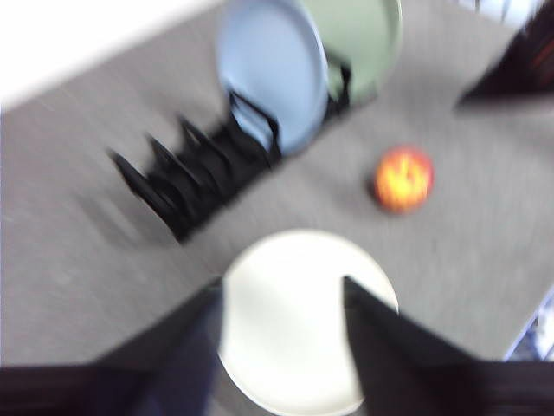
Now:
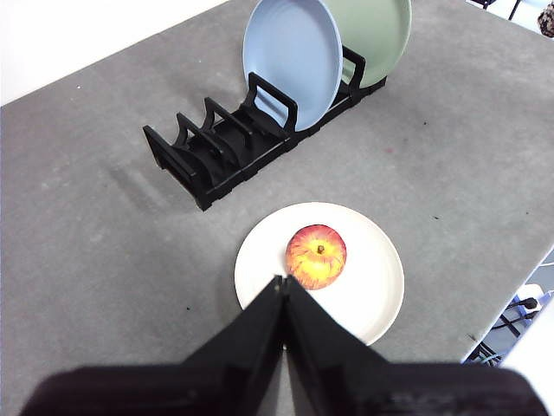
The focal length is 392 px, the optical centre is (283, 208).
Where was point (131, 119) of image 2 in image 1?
[103, 141]
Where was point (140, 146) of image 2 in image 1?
[113, 172]
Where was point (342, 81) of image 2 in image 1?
[330, 97]
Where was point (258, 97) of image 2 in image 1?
[240, 113]
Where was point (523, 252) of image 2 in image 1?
[529, 283]
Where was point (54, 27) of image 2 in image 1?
[18, 44]
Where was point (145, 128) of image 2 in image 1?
[117, 158]
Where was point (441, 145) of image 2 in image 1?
[437, 162]
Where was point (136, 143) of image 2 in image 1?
[108, 169]
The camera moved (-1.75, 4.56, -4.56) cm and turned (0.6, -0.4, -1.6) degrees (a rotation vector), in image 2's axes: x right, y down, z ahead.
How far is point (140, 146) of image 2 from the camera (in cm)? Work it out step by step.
Match in image 1: (113, 172)
Lens distortion: small
Corrected for the turn = (113, 172) rotated by (-0.6, 0.4, 1.6) degrees = (117, 172)
Disparity in y = 172 - 146 = 26 px
Pixels from centre = 172 - 208 = -36 px
Depth = (focal length * move down - pixels from centre * move ahead) / disparity = (392 * 4.56 - (-36) * (-4.56)) / 26 = (1787.52 - 164.16) / 26 = 1623.36 / 26 = 62.4 cm
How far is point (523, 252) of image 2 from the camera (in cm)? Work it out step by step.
Match in image 1: (529, 283)
Lens distortion: small
Corrected for the turn = (529, 283) rotated by (-0.6, 0.4, 1.6) degrees = (531, 295)
Disparity in y = 295 - 252 = 43 px
Pixels from centre = 295 - 208 = 87 px
Depth = (focal length * move down - pixels from centre * move ahead) / disparity = (392 * 4.56 - 87 * (-4.56)) / 43 = (1787.52 - (-396.72)) / 43 = 2184.24 / 43 = 50.8 cm
